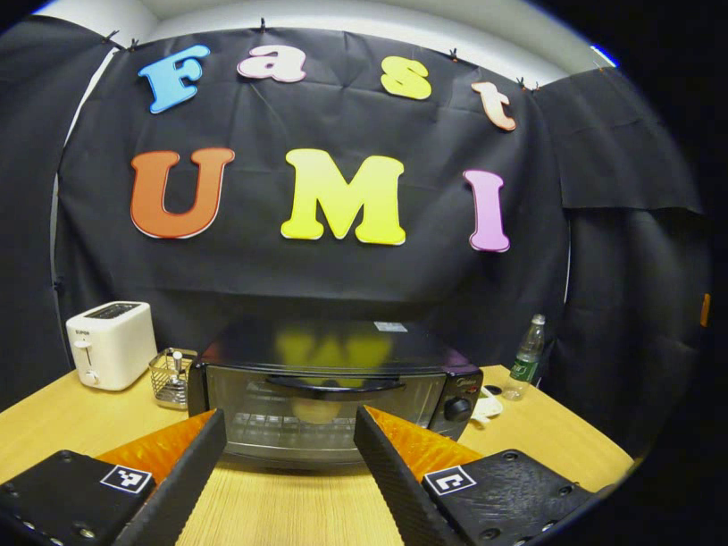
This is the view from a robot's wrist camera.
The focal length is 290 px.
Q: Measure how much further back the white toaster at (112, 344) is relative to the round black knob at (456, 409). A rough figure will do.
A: 6 centimetres
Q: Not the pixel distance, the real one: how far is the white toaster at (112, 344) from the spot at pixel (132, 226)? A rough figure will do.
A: 41 centimetres
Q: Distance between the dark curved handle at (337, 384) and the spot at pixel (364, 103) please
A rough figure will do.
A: 84 centimetres
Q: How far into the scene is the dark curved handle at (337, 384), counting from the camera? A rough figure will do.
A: 23 centimetres
